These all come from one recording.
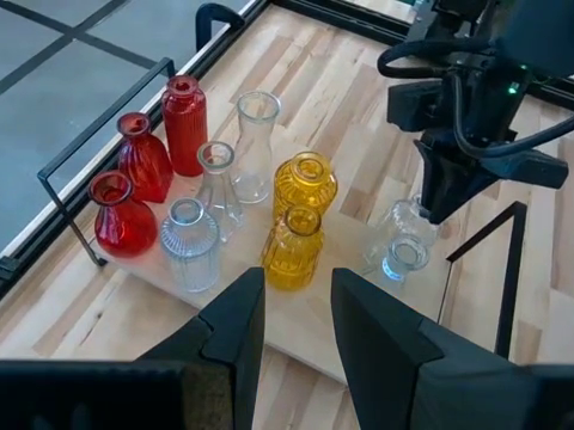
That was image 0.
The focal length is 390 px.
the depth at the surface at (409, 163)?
65.0 centimeters
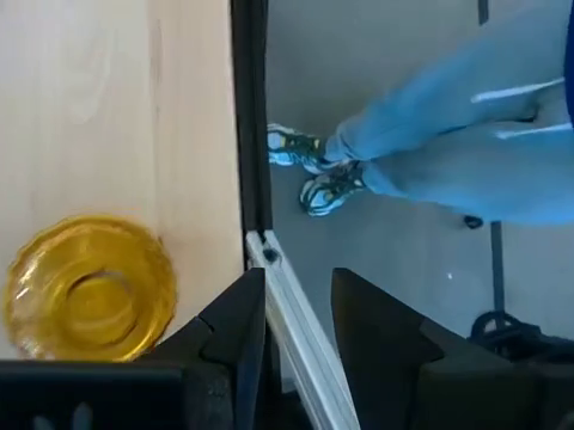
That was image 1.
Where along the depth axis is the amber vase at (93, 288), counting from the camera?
13.2 centimeters
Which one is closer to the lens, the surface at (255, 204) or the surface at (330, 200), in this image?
the surface at (255, 204)
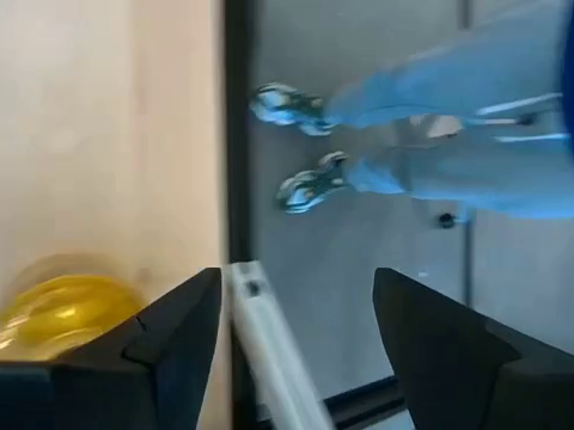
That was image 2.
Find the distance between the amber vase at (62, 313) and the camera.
18.6 centimeters
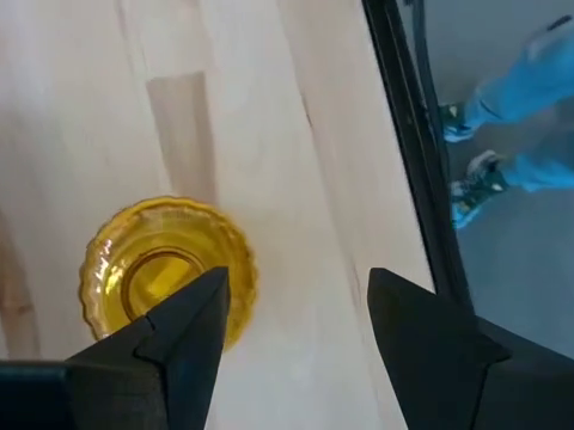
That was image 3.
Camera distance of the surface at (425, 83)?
23.3 centimeters
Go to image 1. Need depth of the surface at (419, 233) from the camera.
152.5 centimeters
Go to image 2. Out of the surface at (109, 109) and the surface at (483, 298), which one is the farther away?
the surface at (483, 298)
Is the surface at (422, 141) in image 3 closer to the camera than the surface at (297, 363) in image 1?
no
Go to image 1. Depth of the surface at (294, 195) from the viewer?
125.9 centimeters
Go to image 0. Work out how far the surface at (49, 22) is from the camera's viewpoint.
206.8 centimeters
